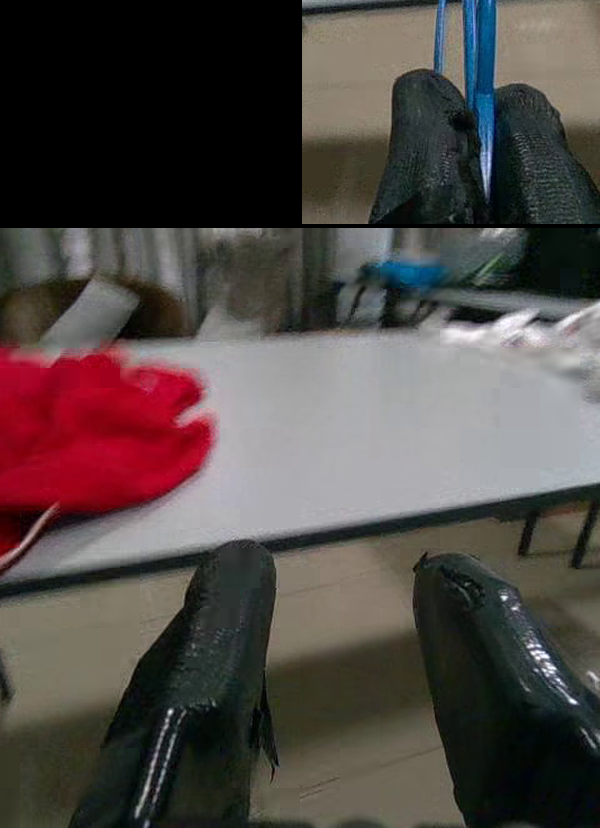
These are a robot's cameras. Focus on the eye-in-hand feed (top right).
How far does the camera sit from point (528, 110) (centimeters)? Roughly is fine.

That's 8cm.

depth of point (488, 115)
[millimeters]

Roughly 80mm.

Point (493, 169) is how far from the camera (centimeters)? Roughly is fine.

Point (493, 169) sits about 7cm away.

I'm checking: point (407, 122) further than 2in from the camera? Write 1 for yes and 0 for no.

1

